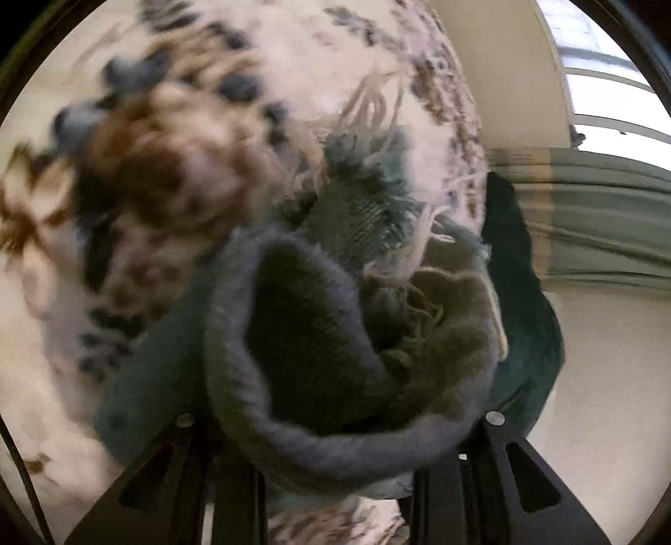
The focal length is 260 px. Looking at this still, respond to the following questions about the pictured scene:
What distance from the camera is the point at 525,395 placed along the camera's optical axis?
25.37 inches

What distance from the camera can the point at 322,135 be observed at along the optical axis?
165mm

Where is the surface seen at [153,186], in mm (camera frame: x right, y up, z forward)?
(-83, 43, 87)

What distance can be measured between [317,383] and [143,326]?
0.281 ft

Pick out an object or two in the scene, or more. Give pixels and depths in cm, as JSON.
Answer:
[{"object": "floral bedspread", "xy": [176, 159], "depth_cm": 9.3}, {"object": "pants", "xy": [344, 344], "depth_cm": 7.4}]

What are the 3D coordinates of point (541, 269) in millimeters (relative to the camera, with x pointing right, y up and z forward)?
(1304, 87, 1258)

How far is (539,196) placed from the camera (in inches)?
39.40

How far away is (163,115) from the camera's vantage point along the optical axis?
0.08m

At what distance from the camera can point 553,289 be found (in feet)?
4.07

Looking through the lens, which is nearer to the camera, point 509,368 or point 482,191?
point 509,368

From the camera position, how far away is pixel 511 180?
1036mm

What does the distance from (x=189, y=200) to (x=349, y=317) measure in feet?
0.31

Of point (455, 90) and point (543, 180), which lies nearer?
point (455, 90)

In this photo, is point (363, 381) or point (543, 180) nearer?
point (363, 381)

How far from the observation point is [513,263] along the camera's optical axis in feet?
2.27

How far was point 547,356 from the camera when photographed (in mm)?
757

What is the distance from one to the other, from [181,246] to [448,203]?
446mm

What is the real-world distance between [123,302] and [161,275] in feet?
0.07
